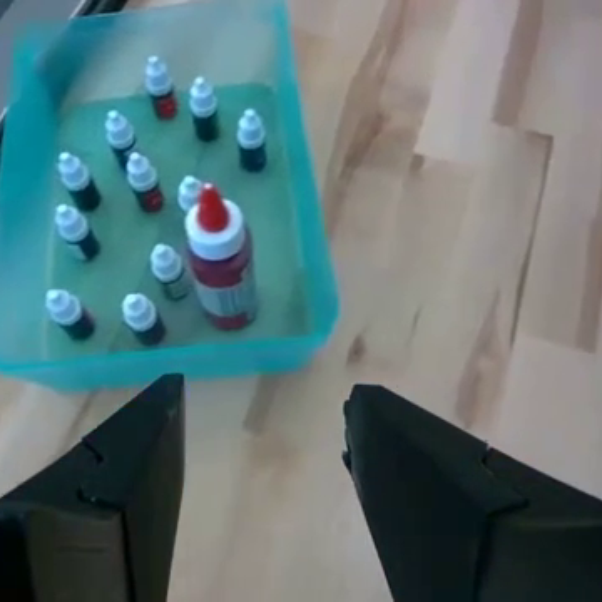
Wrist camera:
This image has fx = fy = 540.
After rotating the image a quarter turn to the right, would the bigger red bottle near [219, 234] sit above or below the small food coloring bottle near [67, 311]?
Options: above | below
below
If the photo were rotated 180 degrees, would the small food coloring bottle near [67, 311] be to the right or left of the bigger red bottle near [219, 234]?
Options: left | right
right
